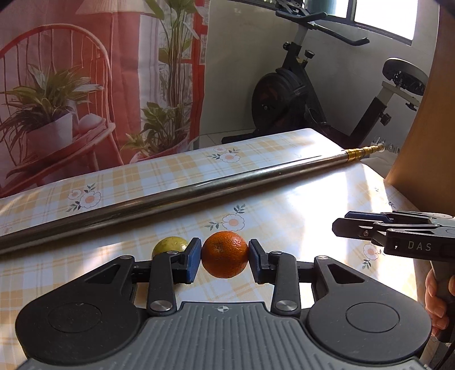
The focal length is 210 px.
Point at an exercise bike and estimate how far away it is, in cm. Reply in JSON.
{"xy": [299, 97], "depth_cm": 99.7}
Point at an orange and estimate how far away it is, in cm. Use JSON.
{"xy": [224, 254], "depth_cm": 13.4}
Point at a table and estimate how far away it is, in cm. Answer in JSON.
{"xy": [299, 205], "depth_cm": 32.5}
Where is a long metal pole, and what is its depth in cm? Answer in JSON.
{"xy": [184, 191], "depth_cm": 28.6}
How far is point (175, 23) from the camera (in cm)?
56.9
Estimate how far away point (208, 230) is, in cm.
27.4
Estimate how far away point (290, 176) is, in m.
0.362
